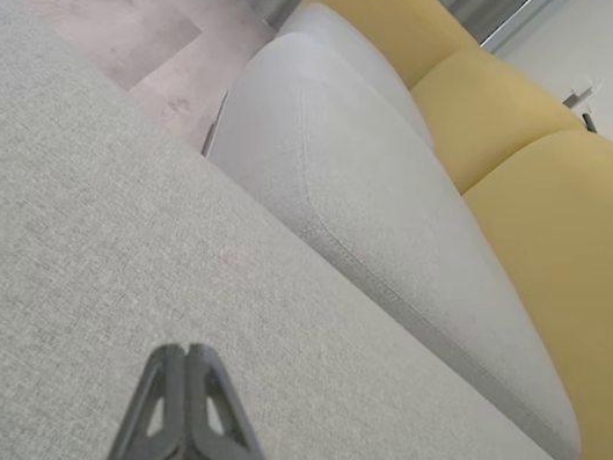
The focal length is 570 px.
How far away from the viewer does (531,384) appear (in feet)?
2.499

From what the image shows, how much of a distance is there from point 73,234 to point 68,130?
0.264 feet

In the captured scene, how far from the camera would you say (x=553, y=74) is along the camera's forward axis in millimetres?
2668

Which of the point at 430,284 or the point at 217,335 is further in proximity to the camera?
the point at 430,284

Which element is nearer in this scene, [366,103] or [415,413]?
[415,413]

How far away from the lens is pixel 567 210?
53.06 inches

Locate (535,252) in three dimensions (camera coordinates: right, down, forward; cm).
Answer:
(46.7, 5.3, 130.6)

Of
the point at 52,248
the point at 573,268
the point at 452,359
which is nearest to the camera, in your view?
the point at 52,248

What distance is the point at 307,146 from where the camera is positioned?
78.9 cm

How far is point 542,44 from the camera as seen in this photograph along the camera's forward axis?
2973 mm

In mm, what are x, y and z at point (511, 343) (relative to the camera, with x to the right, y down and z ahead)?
(261, 150, 789)

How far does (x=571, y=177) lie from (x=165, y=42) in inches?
47.35

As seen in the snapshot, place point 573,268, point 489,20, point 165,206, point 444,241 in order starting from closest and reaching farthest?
1. point 165,206
2. point 444,241
3. point 573,268
4. point 489,20

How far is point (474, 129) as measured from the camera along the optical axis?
1.974 meters

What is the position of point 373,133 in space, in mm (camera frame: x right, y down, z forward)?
(104, -154, 1014)

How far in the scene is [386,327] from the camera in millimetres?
418

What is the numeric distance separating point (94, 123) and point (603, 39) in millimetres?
2654

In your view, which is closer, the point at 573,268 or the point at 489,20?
the point at 573,268

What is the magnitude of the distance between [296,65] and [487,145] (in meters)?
0.827

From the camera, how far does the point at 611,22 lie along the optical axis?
8.582 ft

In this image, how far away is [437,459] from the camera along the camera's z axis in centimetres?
30.5

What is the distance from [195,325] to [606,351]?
920mm

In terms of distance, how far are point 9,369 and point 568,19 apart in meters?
3.201
